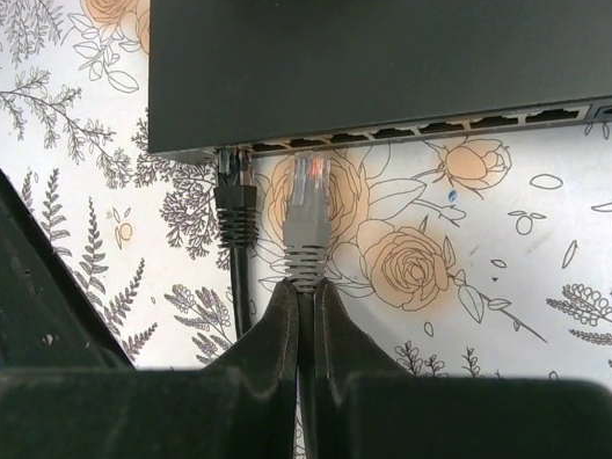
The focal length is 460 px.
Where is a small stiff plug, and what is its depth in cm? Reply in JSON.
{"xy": [306, 228], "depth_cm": 13.7}
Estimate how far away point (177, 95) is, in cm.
15.7
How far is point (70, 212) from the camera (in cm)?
21.5
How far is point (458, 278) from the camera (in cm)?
14.1
